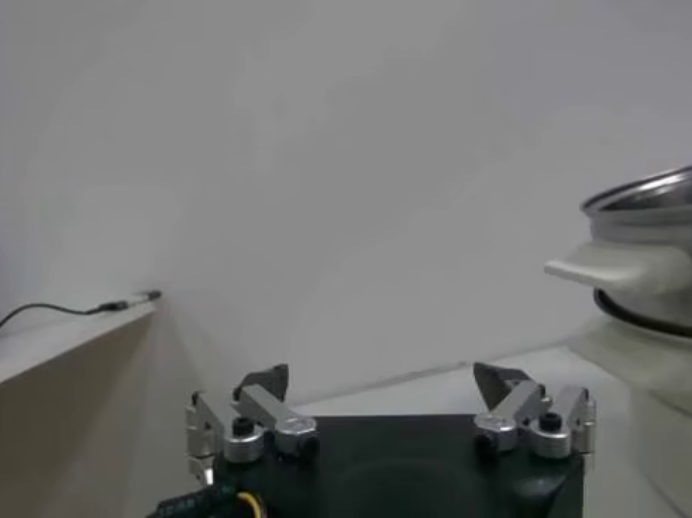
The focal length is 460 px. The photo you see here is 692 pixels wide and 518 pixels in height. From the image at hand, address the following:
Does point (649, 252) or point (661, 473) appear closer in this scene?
point (649, 252)

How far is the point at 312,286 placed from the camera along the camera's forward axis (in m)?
0.678

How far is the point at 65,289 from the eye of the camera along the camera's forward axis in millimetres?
720

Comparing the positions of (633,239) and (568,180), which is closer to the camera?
(633,239)

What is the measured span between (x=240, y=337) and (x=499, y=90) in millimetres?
507

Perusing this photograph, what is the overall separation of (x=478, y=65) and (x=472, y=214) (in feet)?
0.650

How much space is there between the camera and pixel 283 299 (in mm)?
685

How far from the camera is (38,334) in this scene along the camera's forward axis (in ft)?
2.019

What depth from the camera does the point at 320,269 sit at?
2.207 ft

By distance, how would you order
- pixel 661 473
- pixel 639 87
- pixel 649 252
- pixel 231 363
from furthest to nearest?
pixel 231 363 > pixel 639 87 > pixel 661 473 > pixel 649 252

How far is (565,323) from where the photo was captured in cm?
64.7

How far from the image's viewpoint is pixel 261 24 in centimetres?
63.6

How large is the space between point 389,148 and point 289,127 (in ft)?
0.468

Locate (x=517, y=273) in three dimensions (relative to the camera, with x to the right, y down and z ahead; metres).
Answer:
(0.242, 0.021, 0.645)

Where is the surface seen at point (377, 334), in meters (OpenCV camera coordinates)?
(0.046, 0.110, 0.678)

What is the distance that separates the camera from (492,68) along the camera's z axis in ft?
2.004

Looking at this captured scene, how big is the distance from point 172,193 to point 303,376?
33.2 cm

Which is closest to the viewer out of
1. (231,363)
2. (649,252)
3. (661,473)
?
(649,252)

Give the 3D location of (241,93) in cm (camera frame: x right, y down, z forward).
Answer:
(-14.6, -23.1, 65.1)

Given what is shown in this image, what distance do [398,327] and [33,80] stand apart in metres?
0.641

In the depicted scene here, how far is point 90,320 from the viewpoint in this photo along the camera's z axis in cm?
59.7

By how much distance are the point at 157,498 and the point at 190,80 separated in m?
0.651

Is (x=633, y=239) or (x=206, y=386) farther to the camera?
(x=206, y=386)
